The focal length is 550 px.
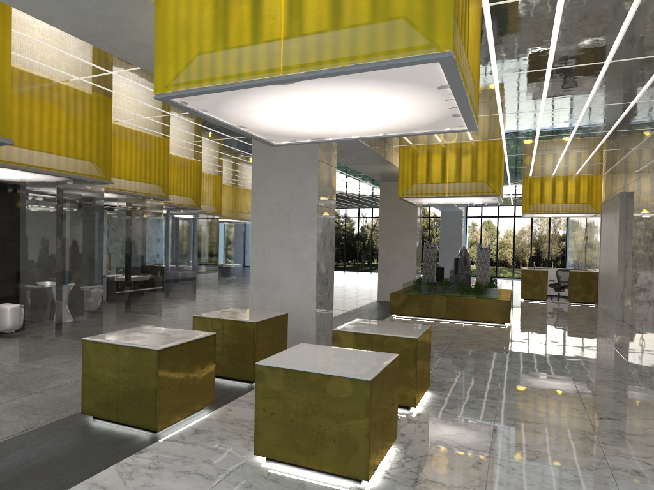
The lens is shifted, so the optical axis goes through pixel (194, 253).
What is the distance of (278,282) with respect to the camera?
12506 mm

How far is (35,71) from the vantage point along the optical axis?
1096cm

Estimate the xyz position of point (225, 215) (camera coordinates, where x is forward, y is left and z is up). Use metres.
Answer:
(31.84, -1.83, 2.22)

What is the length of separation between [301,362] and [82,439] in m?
2.91

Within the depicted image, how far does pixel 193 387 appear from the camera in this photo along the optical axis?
7665mm

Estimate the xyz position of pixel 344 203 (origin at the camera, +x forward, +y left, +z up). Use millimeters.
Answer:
(44774, -12337, 4118)

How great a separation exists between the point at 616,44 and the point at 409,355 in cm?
638

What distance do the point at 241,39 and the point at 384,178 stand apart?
19186 mm

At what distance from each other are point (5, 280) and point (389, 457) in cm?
1076

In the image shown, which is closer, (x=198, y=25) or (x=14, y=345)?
(x=198, y=25)

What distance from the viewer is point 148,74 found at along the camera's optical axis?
11069 mm

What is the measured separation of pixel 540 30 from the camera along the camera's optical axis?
8441 millimetres

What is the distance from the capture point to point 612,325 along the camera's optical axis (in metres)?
18.2

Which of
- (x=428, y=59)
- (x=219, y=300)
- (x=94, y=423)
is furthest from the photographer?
(x=219, y=300)

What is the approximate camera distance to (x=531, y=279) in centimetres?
2577

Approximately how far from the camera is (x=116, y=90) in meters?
12.3

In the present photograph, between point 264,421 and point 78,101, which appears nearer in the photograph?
point 264,421

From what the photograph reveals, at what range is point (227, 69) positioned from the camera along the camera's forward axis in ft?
18.6

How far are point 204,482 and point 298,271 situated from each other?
7.20m

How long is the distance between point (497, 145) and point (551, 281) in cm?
1507

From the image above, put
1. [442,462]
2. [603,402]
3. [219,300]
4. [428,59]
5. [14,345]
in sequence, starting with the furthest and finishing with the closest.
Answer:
[219,300] > [14,345] > [603,402] > [442,462] > [428,59]

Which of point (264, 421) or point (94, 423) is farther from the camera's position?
point (94, 423)

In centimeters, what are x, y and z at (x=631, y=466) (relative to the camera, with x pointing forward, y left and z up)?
(635, -508, -248)
